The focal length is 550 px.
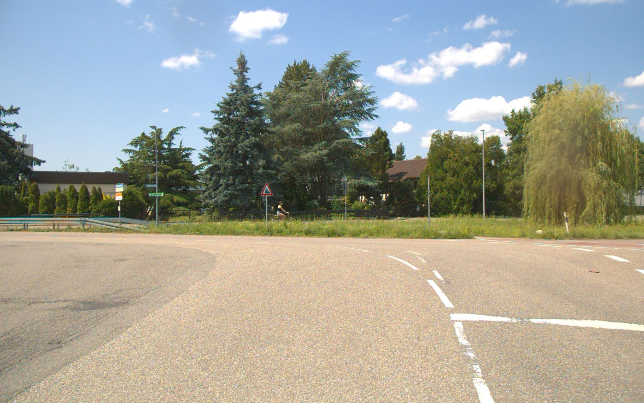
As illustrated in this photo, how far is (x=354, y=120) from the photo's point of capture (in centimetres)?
5542

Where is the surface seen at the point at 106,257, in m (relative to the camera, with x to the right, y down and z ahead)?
(-5.83, 1.44, 15.12)

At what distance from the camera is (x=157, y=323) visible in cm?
696

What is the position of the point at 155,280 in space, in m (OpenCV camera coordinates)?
(-3.13, 1.42, 10.49)

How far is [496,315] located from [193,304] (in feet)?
14.0

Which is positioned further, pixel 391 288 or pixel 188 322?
pixel 391 288

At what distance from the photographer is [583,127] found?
35246mm

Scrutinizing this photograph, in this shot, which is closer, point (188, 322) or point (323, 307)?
point (188, 322)

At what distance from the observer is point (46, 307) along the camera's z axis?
8.08 metres

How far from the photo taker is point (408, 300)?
8.32 m

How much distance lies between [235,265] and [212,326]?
19.5 ft

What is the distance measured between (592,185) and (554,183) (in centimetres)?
216

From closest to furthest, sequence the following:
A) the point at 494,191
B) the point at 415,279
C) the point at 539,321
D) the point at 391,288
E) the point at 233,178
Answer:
the point at 539,321, the point at 391,288, the point at 415,279, the point at 233,178, the point at 494,191

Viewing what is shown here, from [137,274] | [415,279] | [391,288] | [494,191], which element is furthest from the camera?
[494,191]

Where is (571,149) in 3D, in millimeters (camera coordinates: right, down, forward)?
(16257, -3227, 35975)

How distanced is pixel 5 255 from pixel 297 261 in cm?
937

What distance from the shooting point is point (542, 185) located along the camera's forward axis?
119 feet

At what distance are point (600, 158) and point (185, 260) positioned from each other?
29.7 metres

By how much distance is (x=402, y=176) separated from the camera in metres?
67.4

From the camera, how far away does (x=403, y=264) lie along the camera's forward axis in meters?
12.8

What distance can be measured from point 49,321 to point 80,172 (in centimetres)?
5017

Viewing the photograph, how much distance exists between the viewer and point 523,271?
38.5ft

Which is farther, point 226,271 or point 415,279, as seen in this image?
point 226,271
